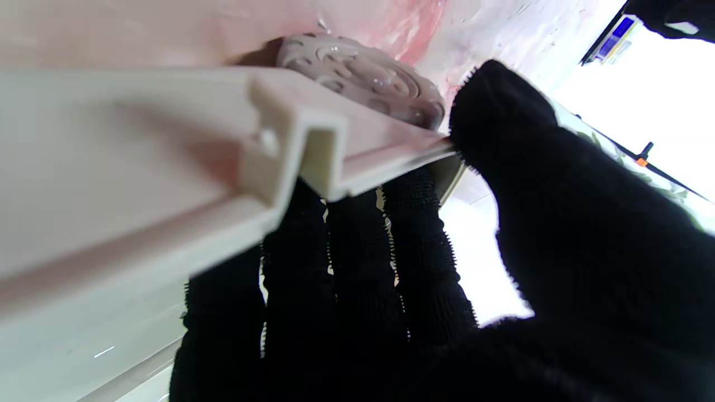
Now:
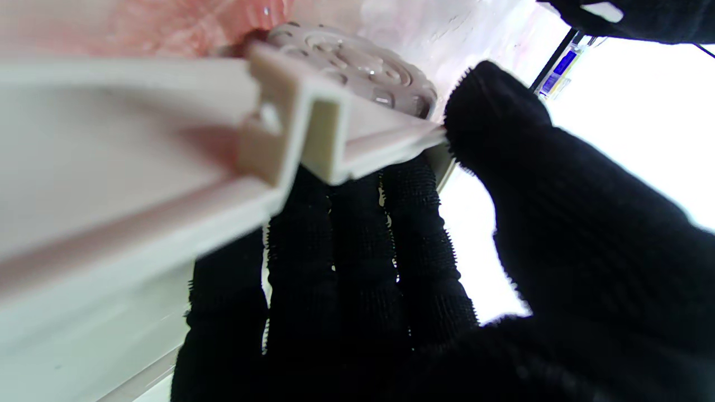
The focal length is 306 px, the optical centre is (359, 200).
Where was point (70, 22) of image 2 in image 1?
[365, 25]
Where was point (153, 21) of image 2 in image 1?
[390, 22]
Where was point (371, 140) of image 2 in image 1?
moved
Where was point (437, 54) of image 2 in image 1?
[516, 26]
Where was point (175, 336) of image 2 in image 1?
hidden
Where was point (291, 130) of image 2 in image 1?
moved
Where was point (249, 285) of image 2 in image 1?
on the gripper
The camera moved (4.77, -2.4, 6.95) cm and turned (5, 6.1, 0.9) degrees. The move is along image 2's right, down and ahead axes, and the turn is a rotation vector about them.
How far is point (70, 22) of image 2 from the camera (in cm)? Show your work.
In image 1: (365, 25)
Lens distortion: small
Without the rotation = (365, 25) rotated by (-5, -6.1, -0.9) degrees = (330, 58)
Shift in x = 330 − 70 = 260 px
Pixels from centre = 330 − 359 = -29 px
Depth = (focal length × move right − pixels from centre × move ahead) / shift = (306 × 4.77 − (-29) × 6.95) / 260 = (1459.62 − (-201.55)) / 260 = 1661.17 / 260 = 6.4 cm
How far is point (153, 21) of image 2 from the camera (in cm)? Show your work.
In image 1: (390, 22)
Lens distortion: small
Without the rotation = (390, 22) rotated by (-5, -6.1, -0.9) degrees = (354, 57)
Shift in x = 354 − 153 = 201 px
Pixels from centre = 354 − 359 = -5 px
Depth = (focal length × move right − pixels from centre × move ahead) / shift = (306 × 4.77 − (-5) × 6.95) / 201 = (1459.62 − (-34.75)) / 201 = 1494.37 / 201 = 7.4 cm
